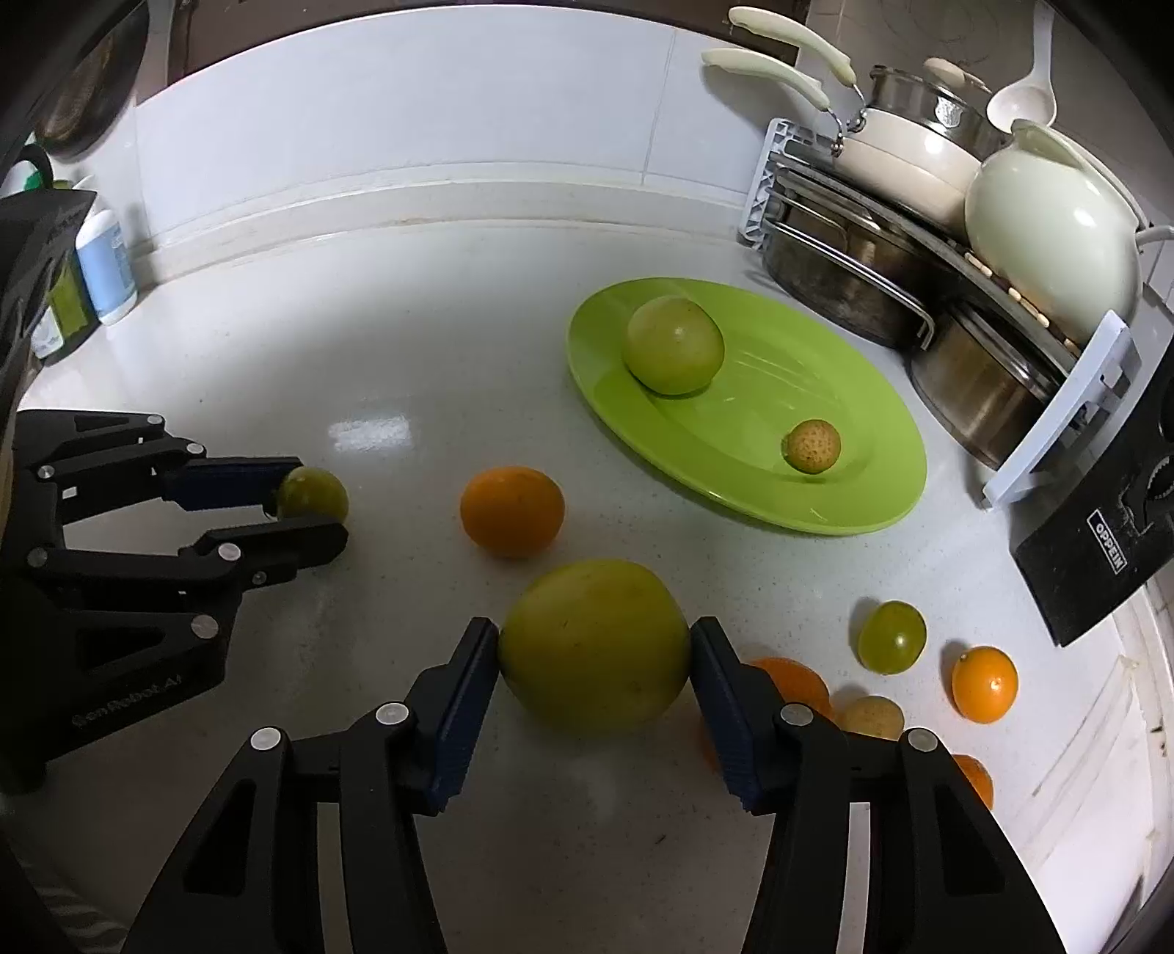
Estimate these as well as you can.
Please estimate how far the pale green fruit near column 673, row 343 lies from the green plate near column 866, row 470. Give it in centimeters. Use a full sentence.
The Euclidean distance from the pale green fruit near column 673, row 343 to the green plate measures 12.2 centimeters.

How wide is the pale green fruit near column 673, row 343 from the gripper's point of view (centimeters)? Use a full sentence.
The width across the pale green fruit near column 673, row 343 works out to 5.0 centimeters.

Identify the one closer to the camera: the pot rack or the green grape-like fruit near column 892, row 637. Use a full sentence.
Looking at the pot rack and the green grape-like fruit near column 892, row 637, the camera sits closer to the green grape-like fruit.

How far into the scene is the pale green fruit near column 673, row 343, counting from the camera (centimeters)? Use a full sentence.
The z-distance from the camera to the pale green fruit near column 673, row 343 is 19.6 centimeters.

